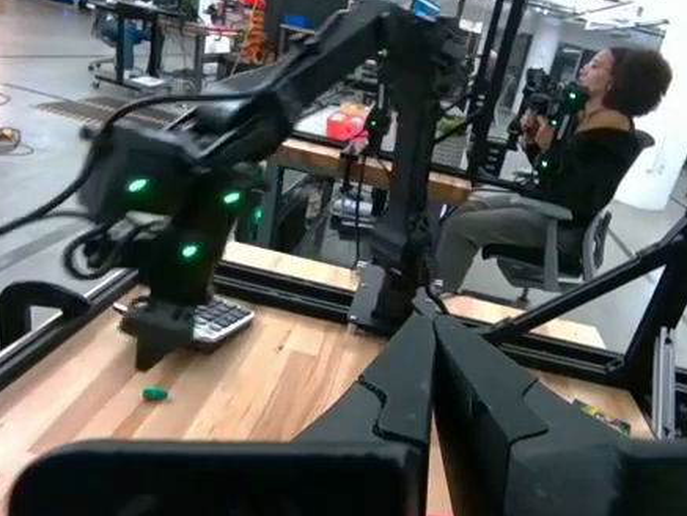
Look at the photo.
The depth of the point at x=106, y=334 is 25.3 inches.
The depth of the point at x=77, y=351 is 24.0 inches.
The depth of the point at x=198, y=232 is 18.3 inches.
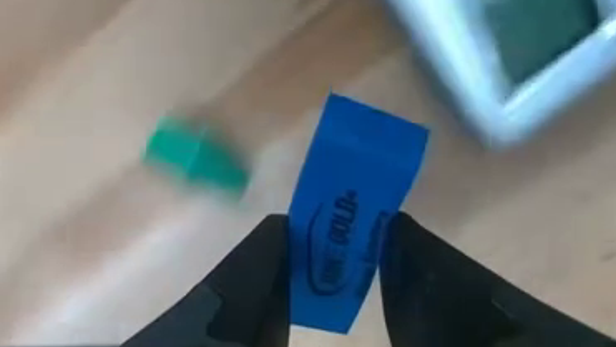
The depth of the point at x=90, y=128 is 5.2 inches.
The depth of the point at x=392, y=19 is 4.5 inches.
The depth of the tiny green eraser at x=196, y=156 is 4.9 inches.
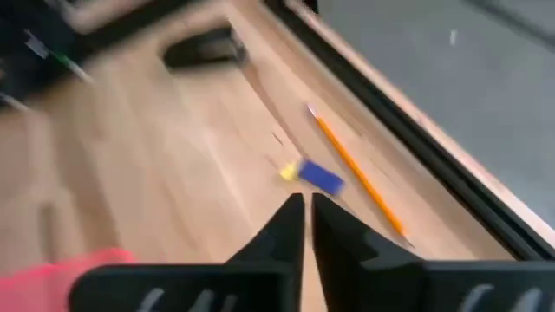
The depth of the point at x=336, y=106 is 13.0 inches.
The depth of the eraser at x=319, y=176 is 11.6 inches.
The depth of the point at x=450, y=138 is 11.3 inches.
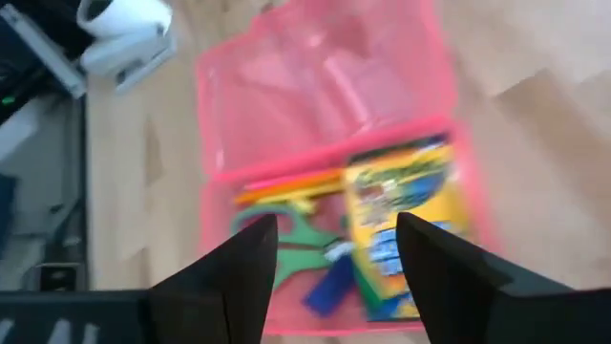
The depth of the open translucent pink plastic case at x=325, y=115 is 10.9 inches.
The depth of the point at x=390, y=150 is 8.2 inches.
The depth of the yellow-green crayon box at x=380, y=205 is 7.8 inches.
